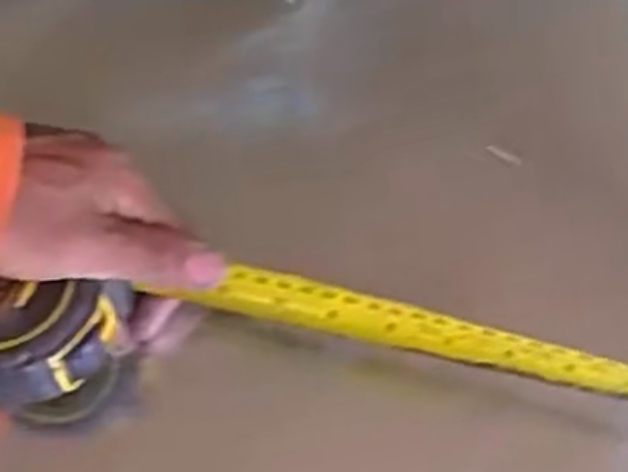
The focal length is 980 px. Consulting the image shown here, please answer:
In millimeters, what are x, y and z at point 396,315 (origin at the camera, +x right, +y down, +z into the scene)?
(35, 34, 412)

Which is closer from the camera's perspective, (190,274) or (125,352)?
(190,274)

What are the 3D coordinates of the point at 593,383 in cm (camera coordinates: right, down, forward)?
(11.4, 6.0, 39.5)

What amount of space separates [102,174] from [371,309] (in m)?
0.125

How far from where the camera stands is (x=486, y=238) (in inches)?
19.40

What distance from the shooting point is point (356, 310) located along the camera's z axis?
0.416 metres

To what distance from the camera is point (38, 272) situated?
405 millimetres

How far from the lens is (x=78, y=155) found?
1.337ft

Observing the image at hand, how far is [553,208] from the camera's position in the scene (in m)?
0.490

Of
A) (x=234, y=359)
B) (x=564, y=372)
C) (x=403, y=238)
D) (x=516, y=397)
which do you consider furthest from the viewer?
(x=234, y=359)

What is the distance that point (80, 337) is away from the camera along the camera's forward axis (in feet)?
1.307

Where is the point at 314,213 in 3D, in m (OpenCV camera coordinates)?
(0.000, -0.011, 0.499)

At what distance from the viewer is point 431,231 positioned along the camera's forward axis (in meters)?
0.498

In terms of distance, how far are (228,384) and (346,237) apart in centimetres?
86.5

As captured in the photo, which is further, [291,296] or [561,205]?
[561,205]

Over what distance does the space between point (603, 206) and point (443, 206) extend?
0.264ft

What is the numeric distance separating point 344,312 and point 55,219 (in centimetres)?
12.4

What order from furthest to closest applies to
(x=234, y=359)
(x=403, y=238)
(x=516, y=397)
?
1. (x=234, y=359)
2. (x=403, y=238)
3. (x=516, y=397)

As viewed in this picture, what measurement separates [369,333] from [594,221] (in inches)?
5.52

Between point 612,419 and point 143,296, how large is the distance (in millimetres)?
219

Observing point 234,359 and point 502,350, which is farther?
point 234,359

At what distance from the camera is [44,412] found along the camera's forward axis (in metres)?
0.468

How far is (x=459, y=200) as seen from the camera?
0.501 m
